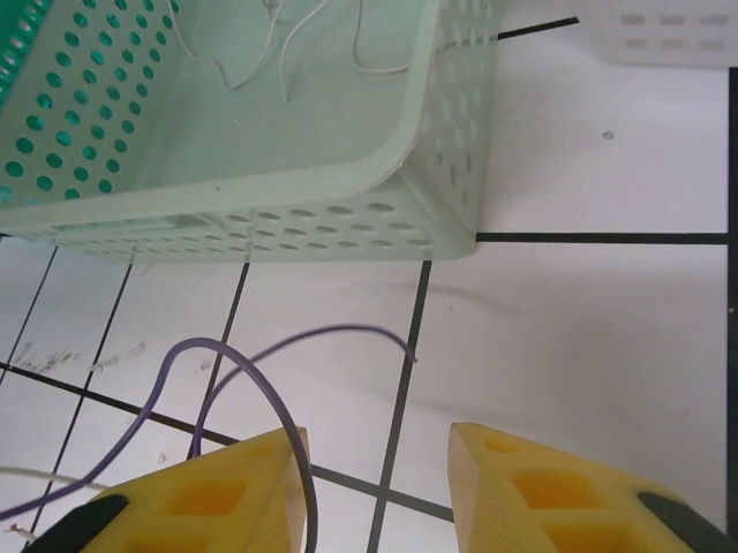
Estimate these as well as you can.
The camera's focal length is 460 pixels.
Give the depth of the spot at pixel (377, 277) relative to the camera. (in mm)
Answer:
194 millimeters or so.
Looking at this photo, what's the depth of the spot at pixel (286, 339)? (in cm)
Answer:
I'd estimate 20.6 centimeters.
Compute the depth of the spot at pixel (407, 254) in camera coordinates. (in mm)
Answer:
I'd say 178 millimeters.
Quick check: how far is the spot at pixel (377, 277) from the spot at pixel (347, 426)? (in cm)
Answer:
Somewhere around 6.2 centimeters.
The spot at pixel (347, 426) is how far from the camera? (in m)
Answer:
The depth is 0.178 meters.
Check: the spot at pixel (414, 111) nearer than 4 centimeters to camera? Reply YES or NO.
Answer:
NO
